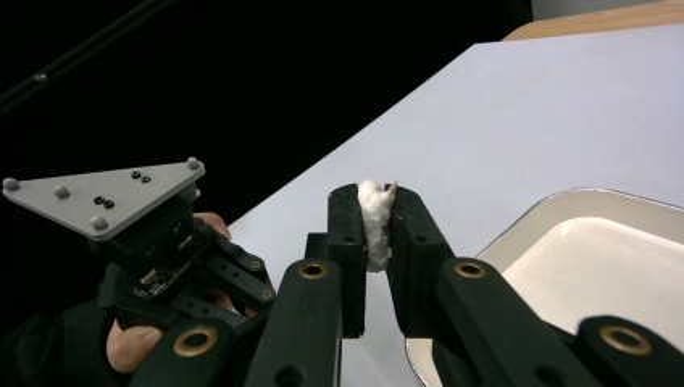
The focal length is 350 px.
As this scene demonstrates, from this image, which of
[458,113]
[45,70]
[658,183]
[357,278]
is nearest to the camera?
[357,278]

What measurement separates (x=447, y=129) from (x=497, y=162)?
0.326 feet

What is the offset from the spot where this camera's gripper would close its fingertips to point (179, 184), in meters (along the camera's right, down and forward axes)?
(-0.090, -0.011, 0.062)

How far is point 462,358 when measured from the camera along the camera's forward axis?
6.4 cm

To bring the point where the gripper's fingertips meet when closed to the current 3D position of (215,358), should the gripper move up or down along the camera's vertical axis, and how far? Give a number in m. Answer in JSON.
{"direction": "down", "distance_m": 0.018}

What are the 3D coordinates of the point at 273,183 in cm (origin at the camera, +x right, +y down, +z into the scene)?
(-23.3, -3.4, 120.8)

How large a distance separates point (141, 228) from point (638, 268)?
0.814 ft

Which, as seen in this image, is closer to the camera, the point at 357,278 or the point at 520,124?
the point at 357,278

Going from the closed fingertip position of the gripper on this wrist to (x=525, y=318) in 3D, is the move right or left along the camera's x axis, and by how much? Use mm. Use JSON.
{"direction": "right", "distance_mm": 21}

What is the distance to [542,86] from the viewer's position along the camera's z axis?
1.153 ft

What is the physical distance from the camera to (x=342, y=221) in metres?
0.09

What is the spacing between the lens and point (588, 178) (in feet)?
0.77

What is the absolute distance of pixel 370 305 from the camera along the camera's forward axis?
25.2cm

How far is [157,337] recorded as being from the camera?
0.18 m

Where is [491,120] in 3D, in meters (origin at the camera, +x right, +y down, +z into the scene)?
(0.152, -0.074, 0.355)

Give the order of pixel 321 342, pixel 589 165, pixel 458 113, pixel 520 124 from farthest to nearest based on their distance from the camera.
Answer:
pixel 458 113 > pixel 520 124 > pixel 589 165 > pixel 321 342

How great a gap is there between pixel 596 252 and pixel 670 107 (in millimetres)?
140

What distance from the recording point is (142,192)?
16.8cm

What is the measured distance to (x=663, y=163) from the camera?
21.4 centimetres

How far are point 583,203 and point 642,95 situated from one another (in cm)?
13.2

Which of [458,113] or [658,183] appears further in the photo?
[458,113]

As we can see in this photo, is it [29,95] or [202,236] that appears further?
[29,95]

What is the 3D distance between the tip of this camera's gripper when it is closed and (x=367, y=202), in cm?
0.8

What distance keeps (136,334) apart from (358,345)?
0.13m

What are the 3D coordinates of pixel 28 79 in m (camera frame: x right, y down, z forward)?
(-0.804, -0.291, 0.895)

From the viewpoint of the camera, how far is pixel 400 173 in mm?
370

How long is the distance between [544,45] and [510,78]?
6.6 centimetres
